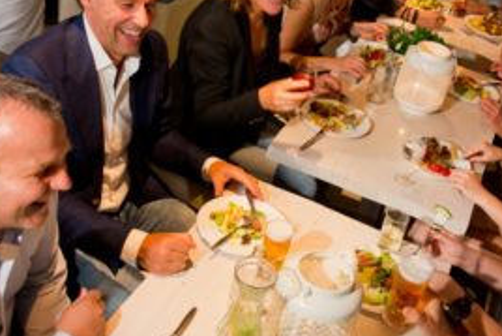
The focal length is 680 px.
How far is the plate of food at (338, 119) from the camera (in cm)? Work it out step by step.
Opposite edges: (306, 110), (371, 125)
Real span ≈ 24.0 cm
Apparent span = √((371 − 306)² + (125 − 110)²) = 67 px
Distance = focal length × real span ÷ apparent span = 680 × 24.0 ÷ 67 = 243.6 cm
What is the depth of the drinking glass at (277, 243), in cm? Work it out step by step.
Opposite edges: (283, 217), (271, 265)
Real span ≈ 12.5 cm
Apparent span = √((283 − 271)² + (265 − 217)²) = 49 px
Distance = focal length × real span ÷ apparent span = 680 × 12.5 ÷ 49 = 173.5 cm
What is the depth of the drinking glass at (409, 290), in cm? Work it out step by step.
Opposite edges: (413, 245), (398, 326)
Real span ≈ 19.8 cm
Apparent span = √((413 − 398)² + (326 − 245)²) = 82 px
Distance = focal length × real span ÷ apparent span = 680 × 19.8 ÷ 82 = 164.2 cm
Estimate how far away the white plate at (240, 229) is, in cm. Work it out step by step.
Opposite edges: (195, 222), (287, 222)
Real span ≈ 24.0 cm
Apparent span = 287 − 195 = 92 px
Distance = focal length × real span ÷ apparent span = 680 × 24.0 ÷ 92 = 177.4 cm
